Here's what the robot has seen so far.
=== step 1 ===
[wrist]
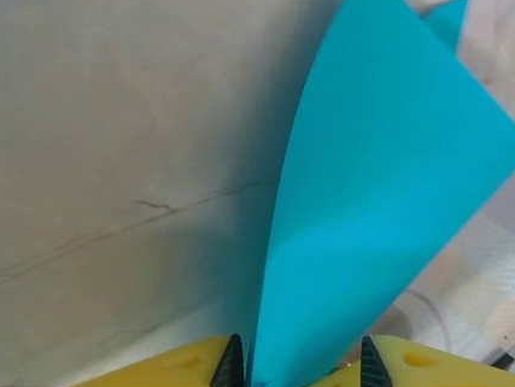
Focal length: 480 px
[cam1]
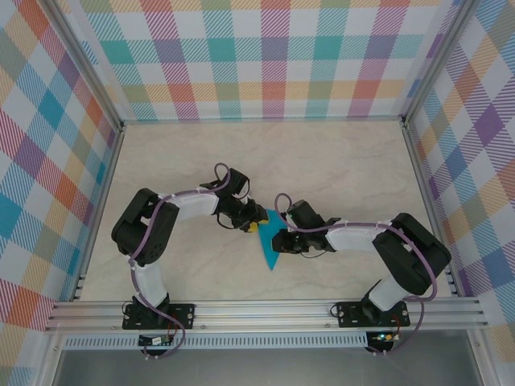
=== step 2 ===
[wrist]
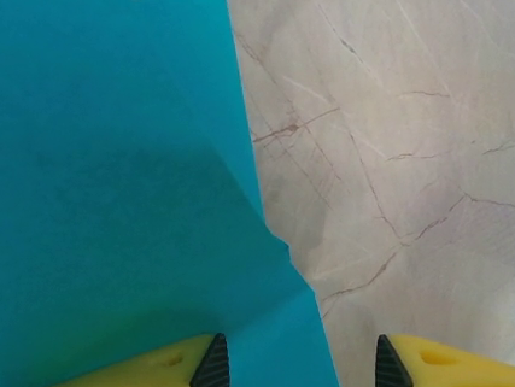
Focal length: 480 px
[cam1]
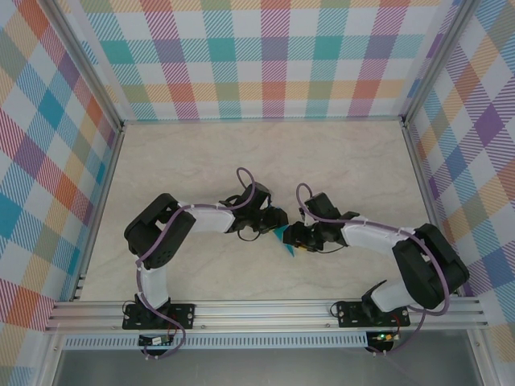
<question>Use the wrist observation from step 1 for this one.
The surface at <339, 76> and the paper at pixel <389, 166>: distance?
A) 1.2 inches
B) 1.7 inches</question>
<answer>A) 1.2 inches</answer>
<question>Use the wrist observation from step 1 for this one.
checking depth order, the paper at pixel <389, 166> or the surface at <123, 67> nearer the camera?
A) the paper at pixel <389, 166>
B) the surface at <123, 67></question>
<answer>B) the surface at <123, 67></answer>
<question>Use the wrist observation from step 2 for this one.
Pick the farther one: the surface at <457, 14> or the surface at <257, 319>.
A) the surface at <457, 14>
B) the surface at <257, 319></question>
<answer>A) the surface at <457, 14></answer>
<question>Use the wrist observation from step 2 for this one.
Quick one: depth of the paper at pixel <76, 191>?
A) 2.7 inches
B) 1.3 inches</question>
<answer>A) 2.7 inches</answer>
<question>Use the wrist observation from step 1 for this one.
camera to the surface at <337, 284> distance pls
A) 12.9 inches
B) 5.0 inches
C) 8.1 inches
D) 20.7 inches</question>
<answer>B) 5.0 inches</answer>
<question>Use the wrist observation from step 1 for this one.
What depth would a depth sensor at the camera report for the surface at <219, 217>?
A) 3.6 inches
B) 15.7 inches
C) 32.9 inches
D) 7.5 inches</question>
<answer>A) 3.6 inches</answer>
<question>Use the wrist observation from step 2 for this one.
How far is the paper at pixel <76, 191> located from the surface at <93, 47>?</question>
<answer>0.8 inches.</answer>
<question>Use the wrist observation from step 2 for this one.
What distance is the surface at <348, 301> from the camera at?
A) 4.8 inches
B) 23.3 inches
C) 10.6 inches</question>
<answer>A) 4.8 inches</answer>
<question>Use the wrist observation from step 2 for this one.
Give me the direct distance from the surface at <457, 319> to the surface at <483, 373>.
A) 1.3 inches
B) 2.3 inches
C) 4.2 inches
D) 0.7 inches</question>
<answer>C) 4.2 inches</answer>
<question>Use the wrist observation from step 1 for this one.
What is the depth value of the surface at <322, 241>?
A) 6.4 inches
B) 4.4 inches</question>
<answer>B) 4.4 inches</answer>
